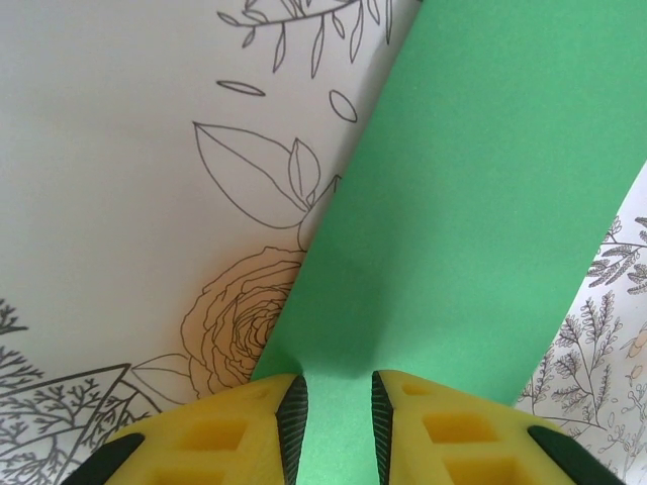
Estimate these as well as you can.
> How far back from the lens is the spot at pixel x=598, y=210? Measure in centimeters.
11.5 centimeters
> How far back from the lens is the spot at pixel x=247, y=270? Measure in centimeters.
7.6 centimeters
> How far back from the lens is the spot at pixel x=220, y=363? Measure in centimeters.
8.1 centimeters
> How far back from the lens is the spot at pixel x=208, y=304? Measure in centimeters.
7.5 centimeters
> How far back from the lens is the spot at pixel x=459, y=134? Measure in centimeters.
8.5 centimeters
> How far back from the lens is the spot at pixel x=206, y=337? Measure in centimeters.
7.8 centimeters
